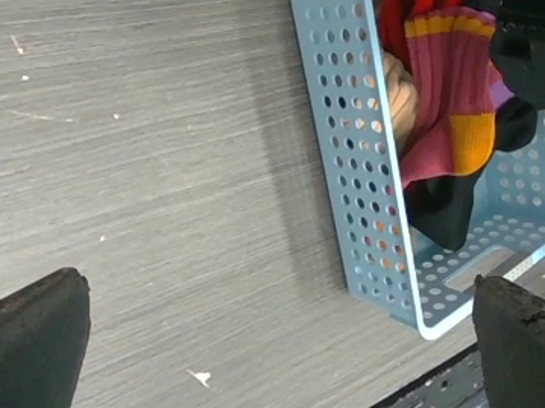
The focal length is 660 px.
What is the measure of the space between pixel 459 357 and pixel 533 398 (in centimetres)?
56.4

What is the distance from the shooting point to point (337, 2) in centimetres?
40.9

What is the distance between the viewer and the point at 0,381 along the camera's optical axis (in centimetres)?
10.4

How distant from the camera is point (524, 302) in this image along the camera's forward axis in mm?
118

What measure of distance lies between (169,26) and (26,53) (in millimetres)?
88

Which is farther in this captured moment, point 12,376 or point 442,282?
point 442,282

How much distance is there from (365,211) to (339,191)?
29 mm

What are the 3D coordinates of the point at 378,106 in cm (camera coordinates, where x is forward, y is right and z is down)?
(40.7, 6.6, -6.0)

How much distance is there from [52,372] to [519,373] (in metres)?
0.087

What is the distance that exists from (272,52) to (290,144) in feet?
0.219

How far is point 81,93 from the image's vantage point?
0.375 metres

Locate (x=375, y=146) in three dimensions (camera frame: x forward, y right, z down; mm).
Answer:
(428, 68, -38)

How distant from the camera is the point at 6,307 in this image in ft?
0.384

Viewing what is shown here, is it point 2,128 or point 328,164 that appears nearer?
point 2,128

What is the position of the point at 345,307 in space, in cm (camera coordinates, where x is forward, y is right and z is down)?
(53.1, 5.9, 8.3)

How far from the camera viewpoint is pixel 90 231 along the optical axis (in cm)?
39.1

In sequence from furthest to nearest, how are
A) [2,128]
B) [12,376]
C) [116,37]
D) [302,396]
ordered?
[302,396] → [116,37] → [2,128] → [12,376]

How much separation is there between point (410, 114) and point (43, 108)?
0.244 metres

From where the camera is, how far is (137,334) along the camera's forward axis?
16.54 inches

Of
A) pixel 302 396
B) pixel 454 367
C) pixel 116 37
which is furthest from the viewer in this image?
pixel 454 367

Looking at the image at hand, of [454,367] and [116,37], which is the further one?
[454,367]

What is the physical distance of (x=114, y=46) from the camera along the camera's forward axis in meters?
0.382

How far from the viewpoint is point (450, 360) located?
0.635 metres
